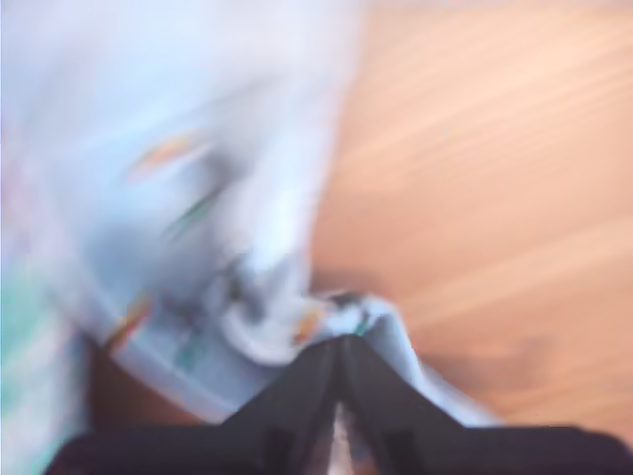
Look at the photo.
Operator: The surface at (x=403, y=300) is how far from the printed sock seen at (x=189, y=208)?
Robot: Around 6.6 cm.
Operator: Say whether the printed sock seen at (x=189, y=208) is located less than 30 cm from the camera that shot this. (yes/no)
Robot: yes
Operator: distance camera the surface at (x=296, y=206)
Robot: About 11.7 cm from the camera.
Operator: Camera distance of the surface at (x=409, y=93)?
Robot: About 11.3 cm.
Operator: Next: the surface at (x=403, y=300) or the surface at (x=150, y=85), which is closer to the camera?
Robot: The surface at (x=150, y=85), by the look of it.
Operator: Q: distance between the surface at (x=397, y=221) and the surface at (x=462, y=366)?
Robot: approx 5.1 cm
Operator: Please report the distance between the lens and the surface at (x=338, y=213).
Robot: 12.5 cm from the camera.
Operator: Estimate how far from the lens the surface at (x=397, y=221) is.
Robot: Estimated at 12.4 cm.
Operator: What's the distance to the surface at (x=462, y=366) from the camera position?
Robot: 13.7 cm or so.
